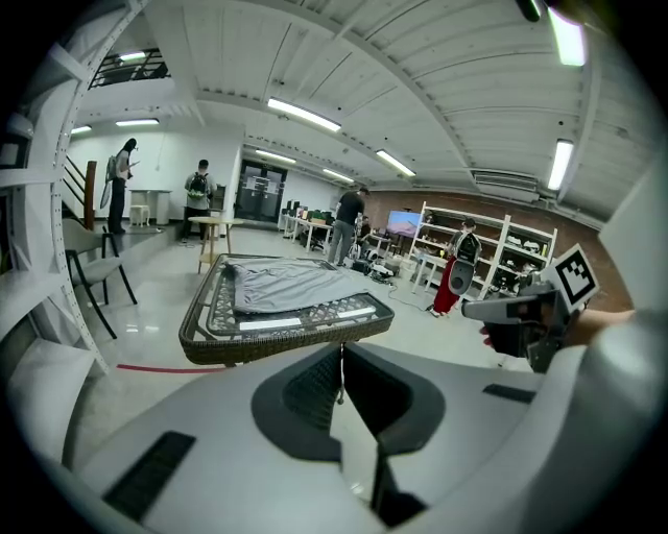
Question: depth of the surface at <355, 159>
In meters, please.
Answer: 4.152 m, roughly.

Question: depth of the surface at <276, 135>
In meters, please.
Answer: 3.360 m, roughly.

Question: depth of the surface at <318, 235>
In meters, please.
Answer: 4.490 m, roughly.

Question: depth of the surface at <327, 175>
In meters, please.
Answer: 5.357 m, roughly.

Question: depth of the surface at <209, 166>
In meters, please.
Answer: 2.694 m, roughly.

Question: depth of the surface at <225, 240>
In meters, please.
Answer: 3.257 m, roughly.

